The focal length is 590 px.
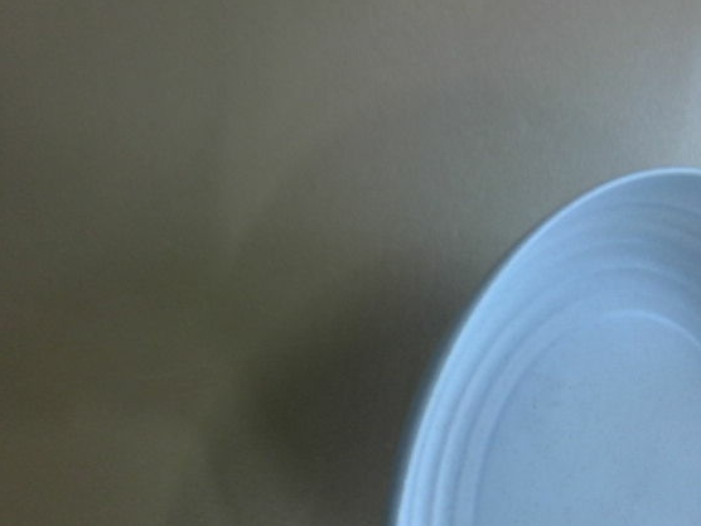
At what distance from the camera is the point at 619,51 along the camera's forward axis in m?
0.255

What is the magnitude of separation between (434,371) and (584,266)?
0.063 metres

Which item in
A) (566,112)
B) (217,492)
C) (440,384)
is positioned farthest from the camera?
(566,112)

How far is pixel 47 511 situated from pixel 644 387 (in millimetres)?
202

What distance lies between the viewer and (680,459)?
0.720ft

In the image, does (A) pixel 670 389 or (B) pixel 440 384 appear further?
(A) pixel 670 389

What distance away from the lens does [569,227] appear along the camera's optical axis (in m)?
0.183

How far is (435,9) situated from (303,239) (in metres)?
0.100

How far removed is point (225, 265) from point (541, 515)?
0.435ft

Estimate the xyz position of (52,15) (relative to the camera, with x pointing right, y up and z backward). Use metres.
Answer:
(-0.086, 0.072, -0.168)

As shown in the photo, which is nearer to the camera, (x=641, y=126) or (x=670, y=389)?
(x=670, y=389)

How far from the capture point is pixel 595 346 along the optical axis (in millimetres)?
203

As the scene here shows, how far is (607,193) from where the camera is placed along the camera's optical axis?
0.182 metres

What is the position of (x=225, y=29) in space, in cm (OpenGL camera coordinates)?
(-4.0, 7.5, -18.7)

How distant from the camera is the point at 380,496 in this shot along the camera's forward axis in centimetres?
21.7

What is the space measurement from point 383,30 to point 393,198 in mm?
60

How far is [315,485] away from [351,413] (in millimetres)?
28

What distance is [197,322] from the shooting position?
0.188 m

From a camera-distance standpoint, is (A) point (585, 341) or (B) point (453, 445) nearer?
(B) point (453, 445)

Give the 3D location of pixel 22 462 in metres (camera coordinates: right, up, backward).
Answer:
(-0.096, -0.058, -0.169)

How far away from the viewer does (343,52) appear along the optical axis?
0.669 feet

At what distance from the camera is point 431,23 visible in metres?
0.218

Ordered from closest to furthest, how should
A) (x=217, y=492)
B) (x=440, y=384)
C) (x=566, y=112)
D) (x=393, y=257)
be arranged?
(x=440, y=384)
(x=217, y=492)
(x=393, y=257)
(x=566, y=112)
